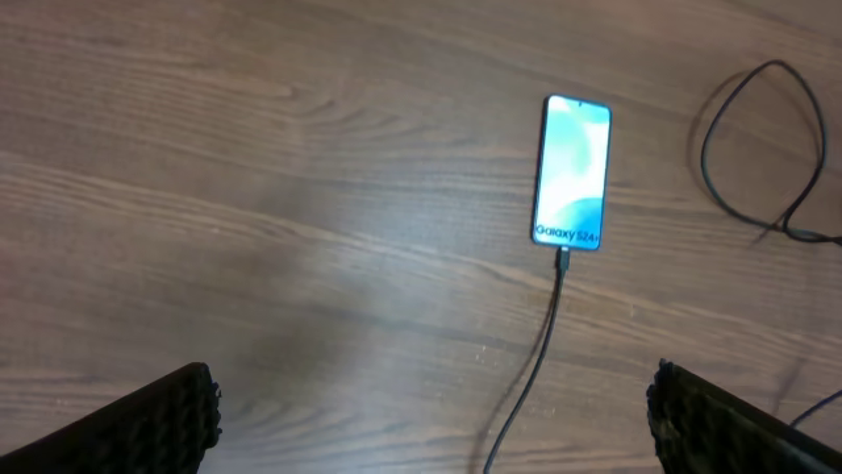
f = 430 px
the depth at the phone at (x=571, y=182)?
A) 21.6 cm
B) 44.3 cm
B
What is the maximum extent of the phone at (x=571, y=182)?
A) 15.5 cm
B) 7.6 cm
A
